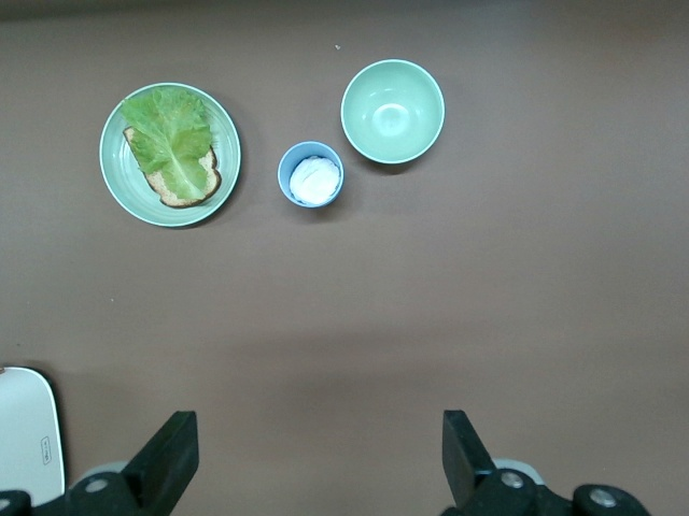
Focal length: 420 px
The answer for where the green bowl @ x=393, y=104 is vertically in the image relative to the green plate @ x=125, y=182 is up.
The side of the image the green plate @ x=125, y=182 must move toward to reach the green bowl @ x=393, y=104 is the right.
